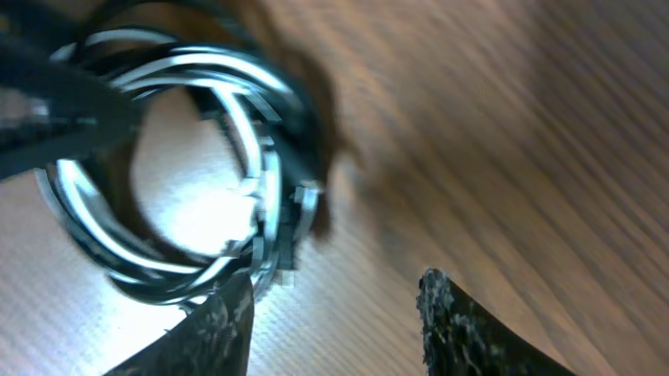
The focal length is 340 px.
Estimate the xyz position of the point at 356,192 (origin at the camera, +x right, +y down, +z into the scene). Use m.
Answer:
(0.011, 0.003, 0.151)

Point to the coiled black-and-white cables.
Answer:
(262, 137)

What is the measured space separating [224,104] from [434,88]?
0.294ft

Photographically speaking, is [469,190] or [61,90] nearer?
[61,90]

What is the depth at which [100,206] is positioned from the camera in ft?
0.495

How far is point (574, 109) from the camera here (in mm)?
139

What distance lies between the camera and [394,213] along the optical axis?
15.0cm

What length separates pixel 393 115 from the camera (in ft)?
0.478

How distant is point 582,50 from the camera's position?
0.136 meters

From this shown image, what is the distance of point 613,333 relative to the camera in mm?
148

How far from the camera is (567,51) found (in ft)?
0.449

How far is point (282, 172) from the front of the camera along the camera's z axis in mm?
138

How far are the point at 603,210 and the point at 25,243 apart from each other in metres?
0.271

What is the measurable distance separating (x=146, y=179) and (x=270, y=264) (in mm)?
73

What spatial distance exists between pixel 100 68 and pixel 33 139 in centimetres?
5.8

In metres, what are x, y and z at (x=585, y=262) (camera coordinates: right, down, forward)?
(0.110, 0.033, 0.145)

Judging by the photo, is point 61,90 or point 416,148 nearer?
point 61,90
